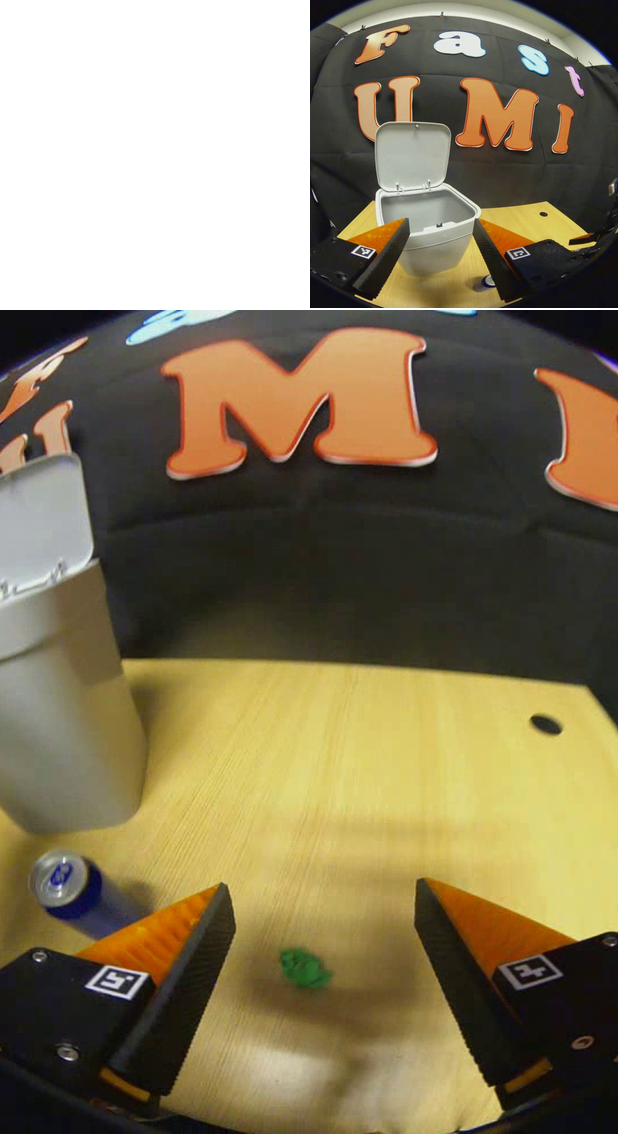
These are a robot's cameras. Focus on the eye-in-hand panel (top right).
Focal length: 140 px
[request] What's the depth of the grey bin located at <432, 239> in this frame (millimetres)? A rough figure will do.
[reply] 199 mm
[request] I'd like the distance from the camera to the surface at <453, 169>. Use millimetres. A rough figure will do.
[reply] 604 mm
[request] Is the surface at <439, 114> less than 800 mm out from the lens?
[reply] yep
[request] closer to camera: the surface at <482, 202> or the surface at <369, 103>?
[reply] the surface at <369, 103>
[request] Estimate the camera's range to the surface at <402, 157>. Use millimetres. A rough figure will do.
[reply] 332 mm
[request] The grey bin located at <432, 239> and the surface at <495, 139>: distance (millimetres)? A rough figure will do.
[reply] 491 mm
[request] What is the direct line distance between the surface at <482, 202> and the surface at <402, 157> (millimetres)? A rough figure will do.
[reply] 540 mm
